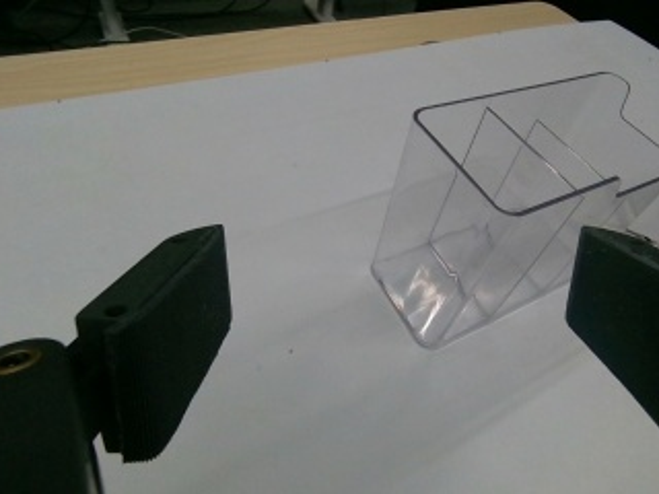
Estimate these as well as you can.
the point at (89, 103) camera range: 31.6 centimetres
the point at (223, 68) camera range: 39.4 centimetres
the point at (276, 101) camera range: 34.0 centimetres
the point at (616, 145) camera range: 22.1 centimetres
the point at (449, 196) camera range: 16.6 centimetres
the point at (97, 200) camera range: 26.4 centimetres
